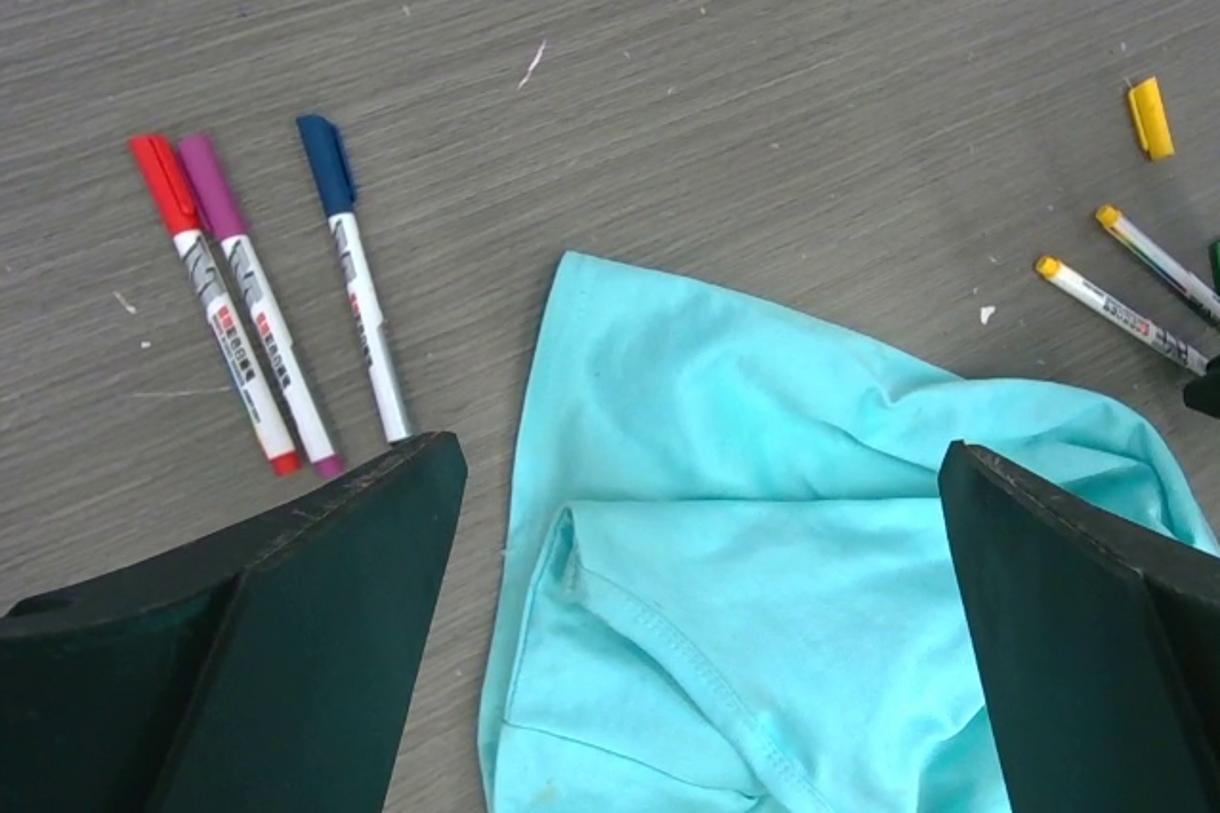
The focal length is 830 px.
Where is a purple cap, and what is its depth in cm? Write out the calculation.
Pixel: (195, 149)
Edges: (188, 136), (228, 237)
Apparent size = √((228 - 188)² + (237 - 136)²) = 109 px
Actual size ≈ 4.2 cm
Depth = focal length · actual size / apparent size = 830 · 4.2 / 109 = 32.0 cm
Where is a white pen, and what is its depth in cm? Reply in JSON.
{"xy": [319, 134], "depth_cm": 32.5}
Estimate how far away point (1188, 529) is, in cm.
34.9
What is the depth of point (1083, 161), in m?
0.423
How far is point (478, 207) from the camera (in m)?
0.347
